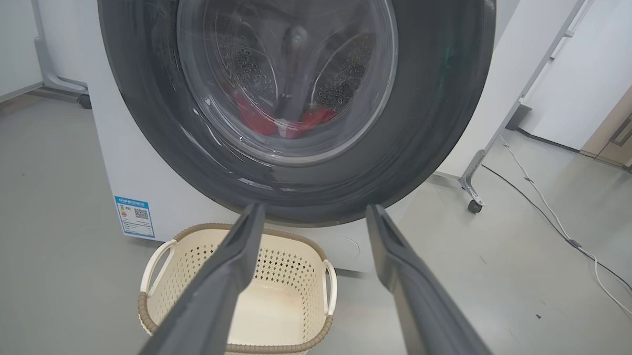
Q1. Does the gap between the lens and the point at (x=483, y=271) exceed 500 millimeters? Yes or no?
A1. yes

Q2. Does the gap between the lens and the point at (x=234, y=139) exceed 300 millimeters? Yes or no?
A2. yes

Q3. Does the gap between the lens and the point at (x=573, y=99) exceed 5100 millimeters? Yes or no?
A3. no

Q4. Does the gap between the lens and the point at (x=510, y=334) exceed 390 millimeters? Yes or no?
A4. yes

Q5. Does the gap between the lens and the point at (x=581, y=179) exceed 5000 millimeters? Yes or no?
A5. no

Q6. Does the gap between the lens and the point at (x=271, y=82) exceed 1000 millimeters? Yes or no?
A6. no

